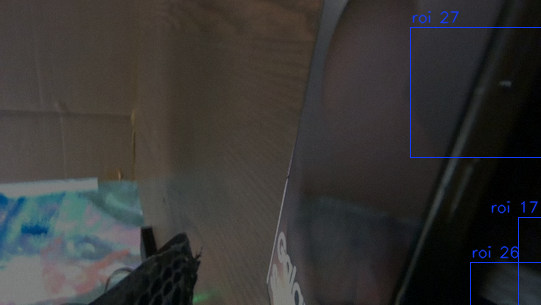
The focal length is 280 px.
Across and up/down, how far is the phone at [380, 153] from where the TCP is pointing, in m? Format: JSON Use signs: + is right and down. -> {"right_m": 0.035, "down_m": -0.035}
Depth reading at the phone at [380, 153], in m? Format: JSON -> {"estimate_m": 0.085}
